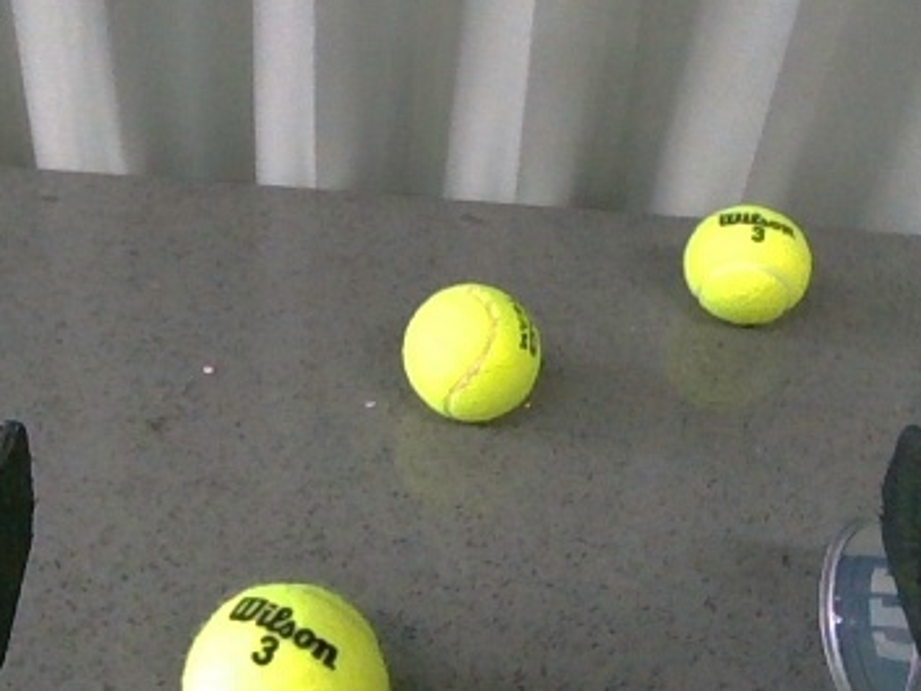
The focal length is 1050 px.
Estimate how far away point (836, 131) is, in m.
0.69
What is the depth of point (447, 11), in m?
0.65
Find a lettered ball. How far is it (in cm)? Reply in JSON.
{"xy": [747, 254], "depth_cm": 57.1}
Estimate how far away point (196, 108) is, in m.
0.72
